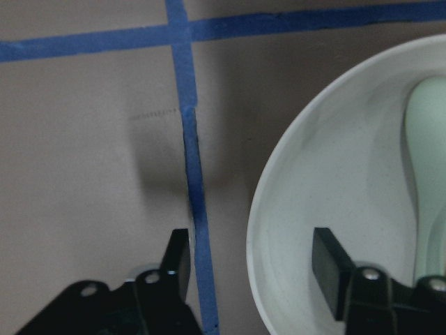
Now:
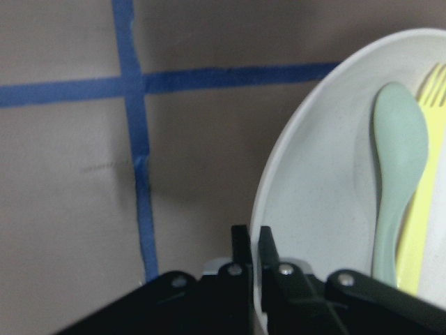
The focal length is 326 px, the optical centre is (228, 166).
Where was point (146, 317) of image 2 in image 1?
on the gripper
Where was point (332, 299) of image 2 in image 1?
on the gripper
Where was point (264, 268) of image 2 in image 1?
on the gripper
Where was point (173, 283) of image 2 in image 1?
on the gripper
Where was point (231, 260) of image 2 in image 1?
on the gripper
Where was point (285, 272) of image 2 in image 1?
on the gripper
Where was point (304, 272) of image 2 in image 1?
on the gripper
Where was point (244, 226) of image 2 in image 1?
on the gripper
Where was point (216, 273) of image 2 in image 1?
on the gripper
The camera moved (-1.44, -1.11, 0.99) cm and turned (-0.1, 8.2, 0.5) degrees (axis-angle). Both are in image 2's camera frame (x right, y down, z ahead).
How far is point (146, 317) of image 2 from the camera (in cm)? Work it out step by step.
Same point in image 1: it moves with the camera, so can't triangulate
Estimated depth: about 9.1 cm
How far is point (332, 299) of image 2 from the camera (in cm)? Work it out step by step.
Same point in image 1: it moves with the camera, so can't triangulate
Estimated depth: about 10.2 cm
